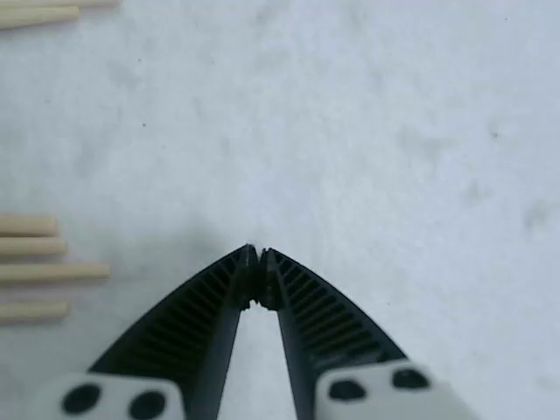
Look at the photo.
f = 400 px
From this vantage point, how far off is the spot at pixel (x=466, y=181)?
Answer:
Depth: 16.0cm.
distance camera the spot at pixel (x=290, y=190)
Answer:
14.5cm or so.
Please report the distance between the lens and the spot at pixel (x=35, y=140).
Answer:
Roughly 12.9cm.
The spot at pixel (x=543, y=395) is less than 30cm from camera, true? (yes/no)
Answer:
yes
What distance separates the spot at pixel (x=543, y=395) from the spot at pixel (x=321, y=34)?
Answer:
Close to 16.8cm.
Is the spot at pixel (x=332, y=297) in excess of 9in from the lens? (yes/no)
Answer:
no
